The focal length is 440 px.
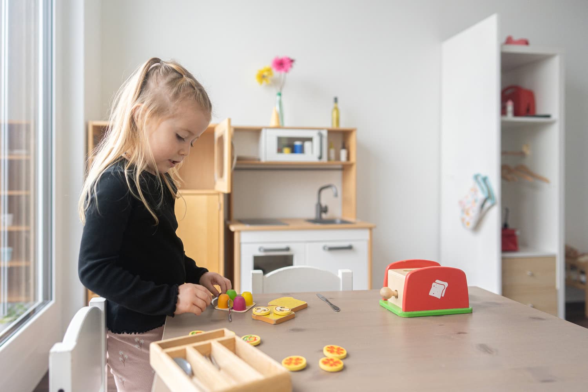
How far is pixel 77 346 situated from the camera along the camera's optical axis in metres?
0.68

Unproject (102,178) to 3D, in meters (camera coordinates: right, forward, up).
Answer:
(-0.41, 0.94, 0.04)

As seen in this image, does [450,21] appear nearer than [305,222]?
No

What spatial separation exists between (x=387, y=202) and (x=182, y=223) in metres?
1.53

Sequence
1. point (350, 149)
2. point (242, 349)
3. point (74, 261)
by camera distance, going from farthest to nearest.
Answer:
1. point (350, 149)
2. point (74, 261)
3. point (242, 349)

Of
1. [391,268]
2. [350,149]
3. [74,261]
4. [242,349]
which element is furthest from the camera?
[350,149]

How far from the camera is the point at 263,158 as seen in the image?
2.78m

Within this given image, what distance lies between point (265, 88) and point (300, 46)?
0.39m

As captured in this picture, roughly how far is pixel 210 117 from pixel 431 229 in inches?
102

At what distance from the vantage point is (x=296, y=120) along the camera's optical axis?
10.2 ft

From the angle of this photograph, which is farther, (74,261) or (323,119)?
(323,119)

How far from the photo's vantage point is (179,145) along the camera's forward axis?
1025mm

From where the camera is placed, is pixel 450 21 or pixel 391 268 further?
pixel 450 21

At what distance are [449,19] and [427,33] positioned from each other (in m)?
0.21

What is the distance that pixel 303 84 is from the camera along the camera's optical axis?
3.10m

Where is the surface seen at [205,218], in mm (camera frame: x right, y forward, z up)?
(-509, 2531, -129)

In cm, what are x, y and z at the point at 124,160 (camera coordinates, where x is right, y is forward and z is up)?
(-39, 100, 8)

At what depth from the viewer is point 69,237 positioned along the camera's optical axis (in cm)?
246

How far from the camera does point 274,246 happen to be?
2525 mm

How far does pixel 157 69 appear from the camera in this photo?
1.02m

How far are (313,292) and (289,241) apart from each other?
54.8 inches

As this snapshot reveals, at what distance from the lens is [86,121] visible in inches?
97.7

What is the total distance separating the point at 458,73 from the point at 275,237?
5.74 ft
